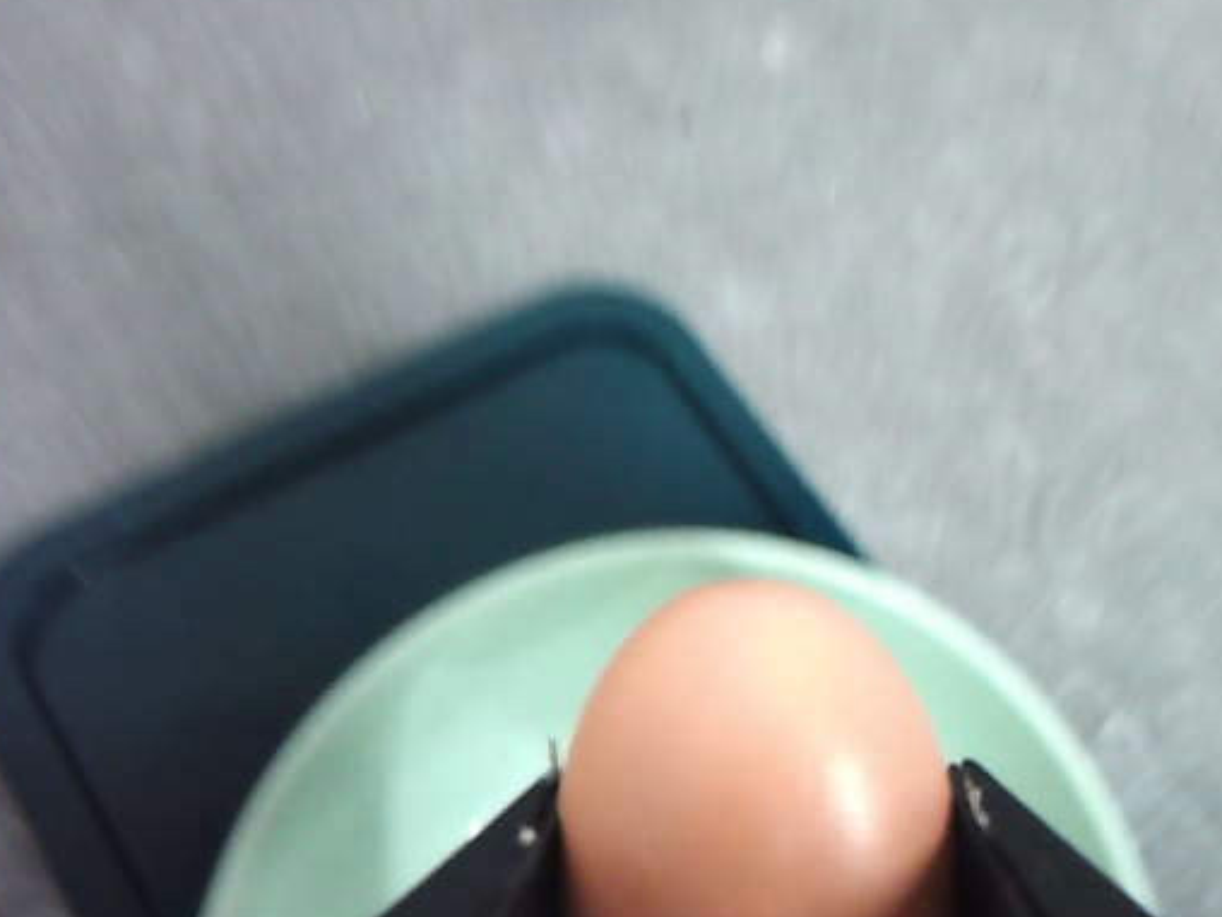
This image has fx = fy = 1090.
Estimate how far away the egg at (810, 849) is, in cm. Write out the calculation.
Actual size ≈ 3.8 cm
Endpoints: (564, 849), (951, 849)
Size in pixels = 951 − 564 = 387 px
Distance from the camera = focal length × actual size ÷ size in pixels = 1090 × 3.8 ÷ 387 = 10.7 cm
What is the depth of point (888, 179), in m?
0.302
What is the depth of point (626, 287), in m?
0.273
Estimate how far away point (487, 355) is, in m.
0.251
